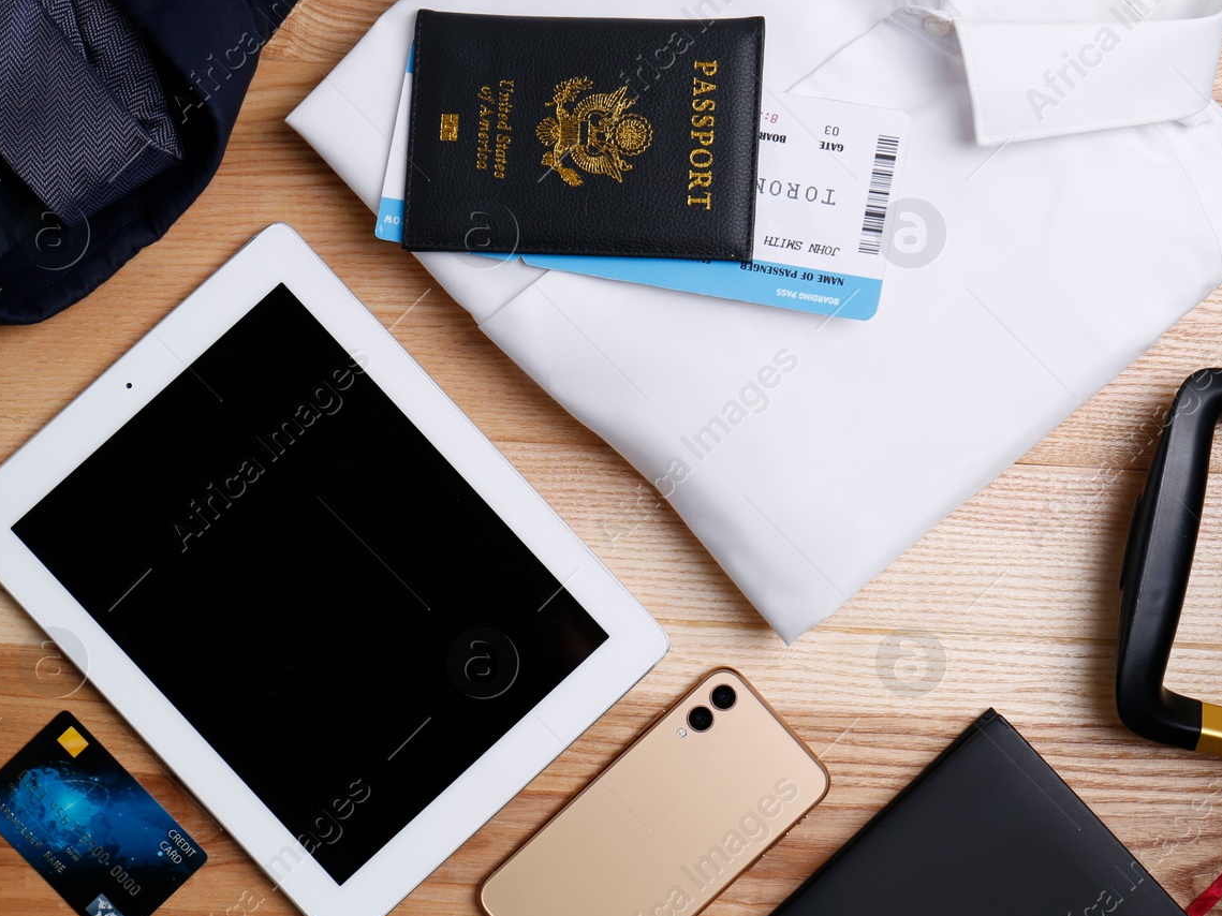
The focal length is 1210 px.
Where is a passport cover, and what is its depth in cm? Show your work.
Location: (583, 136)
Endpoints: (408, 136), (754, 136)
Size in the image = 754 - 408 = 346 px
True size ≈ 13.6 cm
Distance from the camera = focal length · true size / size in the image = 1210 · 13.6 / 346 = 47.6 cm
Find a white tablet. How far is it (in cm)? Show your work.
Location: (308, 586)
Endpoints: (113, 369), (509, 797)
Size in the image = √((509 - 113)² + (797 - 369)²) = 583 px
True size ≈ 24.1 cm
Distance from the camera = focal length · true size / size in the image = 1210 · 24.1 / 583 = 50.0 cm
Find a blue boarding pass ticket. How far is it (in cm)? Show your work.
Location: (789, 225)
Endpoints: (377, 225), (886, 205)
Size in the image = √((886 - 377)² + (225 - 205)²) = 509 px
True size ≈ 20.2 cm
Distance from the camera = focal length · true size / size in the image = 1210 · 20.2 / 509 = 48.0 cm
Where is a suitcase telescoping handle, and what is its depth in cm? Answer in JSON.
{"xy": [1180, 537], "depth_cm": 49.2}
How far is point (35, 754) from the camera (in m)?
0.510
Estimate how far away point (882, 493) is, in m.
0.482
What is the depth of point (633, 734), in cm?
52.2
